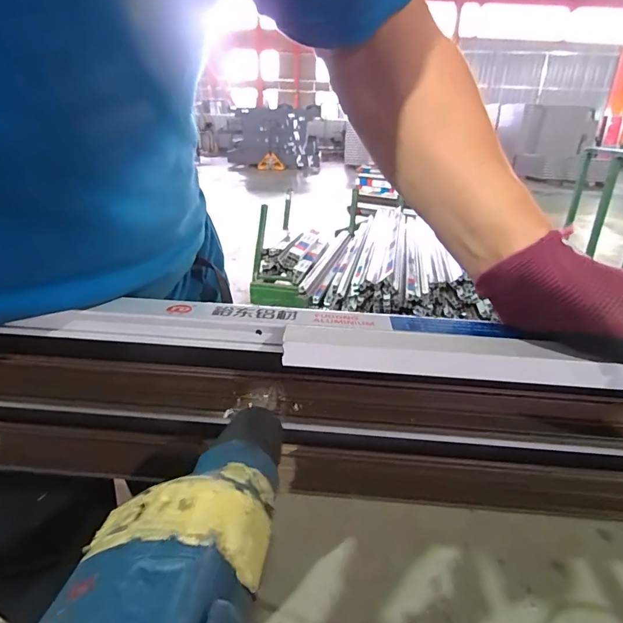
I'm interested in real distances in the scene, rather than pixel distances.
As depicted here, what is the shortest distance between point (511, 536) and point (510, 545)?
2.7 cm

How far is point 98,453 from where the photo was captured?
1.116ft

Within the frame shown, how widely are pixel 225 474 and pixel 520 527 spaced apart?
54.31 inches

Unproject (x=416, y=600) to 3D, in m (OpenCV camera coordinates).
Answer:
(0.275, 0.757, 1.100)

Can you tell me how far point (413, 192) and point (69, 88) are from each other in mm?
231

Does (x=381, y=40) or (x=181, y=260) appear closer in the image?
(x=381, y=40)

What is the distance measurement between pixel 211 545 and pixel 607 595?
1.43 metres

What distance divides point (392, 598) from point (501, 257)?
1.16 meters

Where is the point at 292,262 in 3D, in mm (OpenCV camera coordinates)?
(-104, -269, 2276)

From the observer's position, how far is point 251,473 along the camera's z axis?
0.20 metres

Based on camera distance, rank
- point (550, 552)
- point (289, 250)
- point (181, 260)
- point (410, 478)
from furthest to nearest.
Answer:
point (289, 250), point (550, 552), point (181, 260), point (410, 478)

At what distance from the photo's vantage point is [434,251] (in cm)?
191.5

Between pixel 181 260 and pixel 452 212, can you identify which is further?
pixel 181 260

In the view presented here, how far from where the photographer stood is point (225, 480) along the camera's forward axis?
0.19 m

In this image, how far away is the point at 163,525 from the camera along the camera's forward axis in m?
0.17

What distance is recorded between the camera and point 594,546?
1.21 metres

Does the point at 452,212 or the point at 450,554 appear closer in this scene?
the point at 452,212

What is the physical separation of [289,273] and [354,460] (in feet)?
6.54

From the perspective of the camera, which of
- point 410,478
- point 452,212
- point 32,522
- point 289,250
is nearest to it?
point 452,212

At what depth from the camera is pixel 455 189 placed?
289 mm

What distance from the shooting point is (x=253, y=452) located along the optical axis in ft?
0.71

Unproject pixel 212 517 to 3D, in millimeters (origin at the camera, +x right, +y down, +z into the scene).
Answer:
(-40, 83, 170)

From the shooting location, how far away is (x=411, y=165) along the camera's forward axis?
12.18 inches
